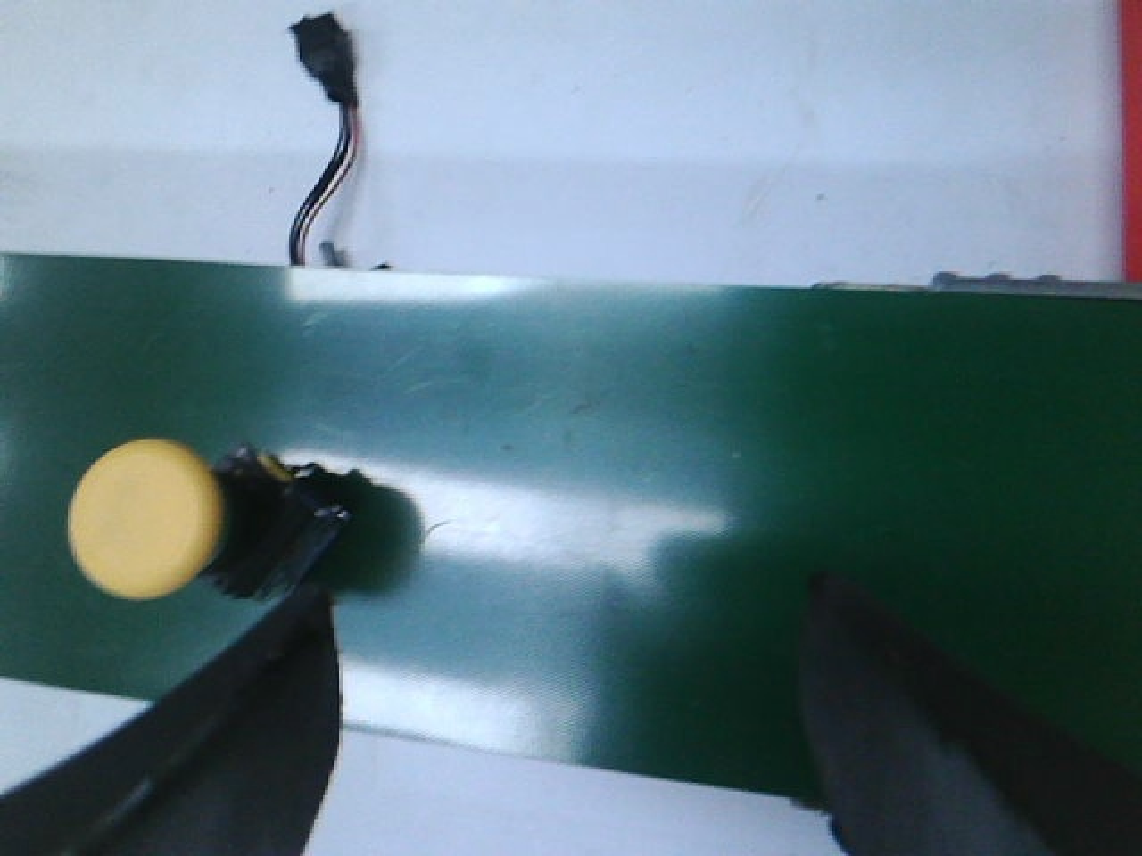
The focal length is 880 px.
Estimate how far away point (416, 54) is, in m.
0.376
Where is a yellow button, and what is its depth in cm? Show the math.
Pixel: (148, 507)
Opposite edges: (88, 576), (203, 462)
Apparent size = sqrt((203 - 88)^2 + (576 - 462)^2) = 162 px
Real size: about 3.2 cm
Depth = focal length * real size / apparent size = 880 * 3.2 / 162 = 17.4 cm
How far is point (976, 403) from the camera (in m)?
0.249
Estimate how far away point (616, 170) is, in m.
0.352
